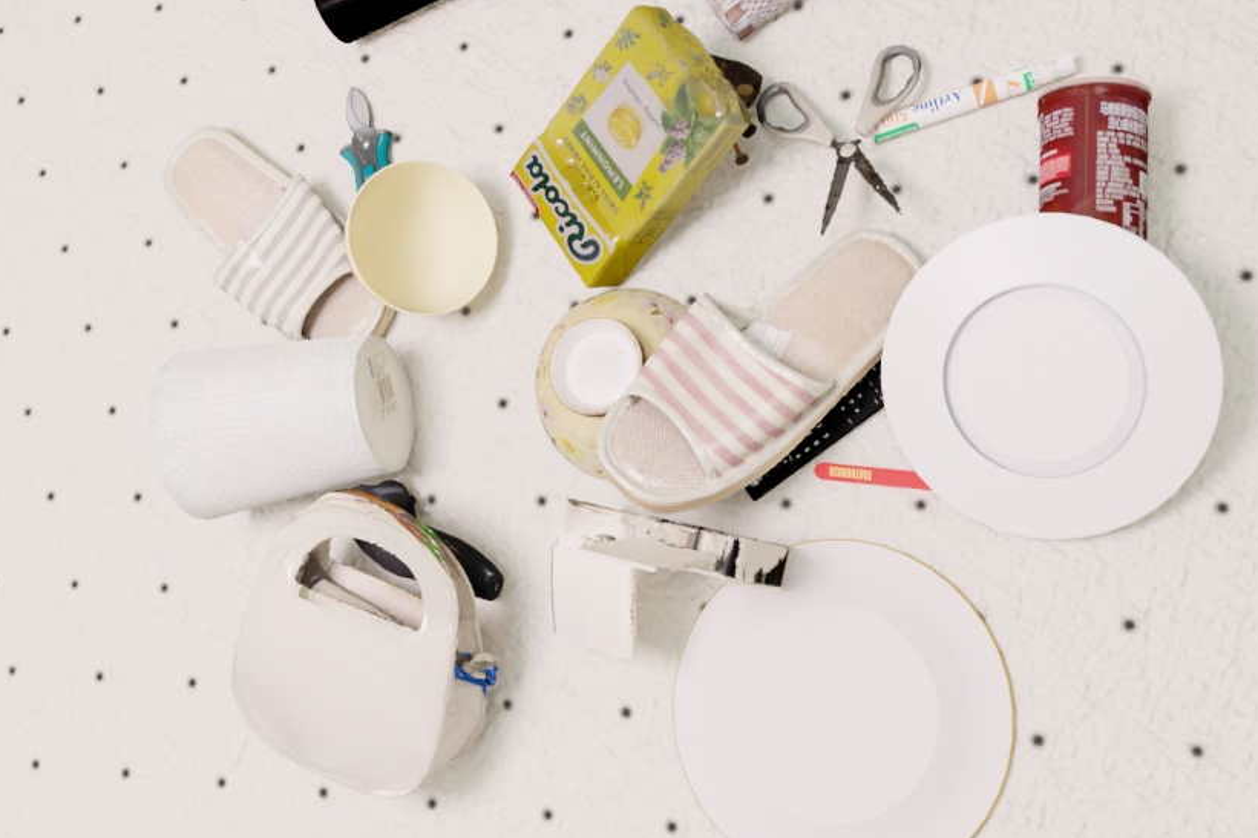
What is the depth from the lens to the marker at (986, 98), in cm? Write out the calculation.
Edges: (874, 129), (1077, 62)
True size across the view ≈ 14.9 cm
Size in the image = sqrt((1077 - 874)^2 + (129 - 62)^2) = 214 px
Focal length ≈ 1410 px
Distance from the camera = focal length * true size / size in the image = 1410 * 14.9 / 214 = 98.2 cm
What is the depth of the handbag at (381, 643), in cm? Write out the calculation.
Edges: (364, 494), (364, 793)
True size across the view ≈ 21.7 cm
Size in the image = 793 - 494 = 299 px
Distance from the camera = focal length * true size / size in the image = 1410 * 21.7 / 299 = 102.3 cm
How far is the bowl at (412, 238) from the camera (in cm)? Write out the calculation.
Edges: (423, 162), (423, 316)
True size across the view ≈ 11.9 cm
Size in the image = 316 - 162 = 154 px
Distance from the camera = focal length * true size / size in the image = 1410 * 11.9 / 154 = 109.0 cm
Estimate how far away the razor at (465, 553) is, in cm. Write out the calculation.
Edges: (358, 486), (491, 601)
True size across the view ≈ 13.2 cm
Size in the image = sqrt((491 - 358)^2 + (601 - 486)^2) = 176 px
Distance from the camera = focal length * true size / size in the image = 1410 * 13.2 / 176 = 105.8 cm
